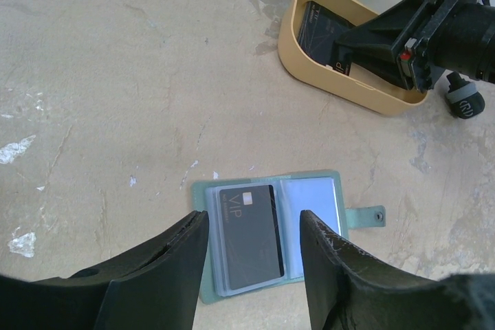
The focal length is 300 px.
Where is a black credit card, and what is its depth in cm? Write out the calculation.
Location: (252, 251)
Opposite edges: (244, 188), (256, 283)
Size in the image = sqrt((256 - 244)^2 + (283 - 188)^2) = 96 px
True size ≈ 8.4 cm
Depth = focal length * true size / size in the image = 300 * 8.4 / 96 = 26.2 cm
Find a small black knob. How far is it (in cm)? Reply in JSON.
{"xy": [465, 99], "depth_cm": 40.1}
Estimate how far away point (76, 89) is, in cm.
24.3
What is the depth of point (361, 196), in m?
0.338
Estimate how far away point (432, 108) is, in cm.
41.3
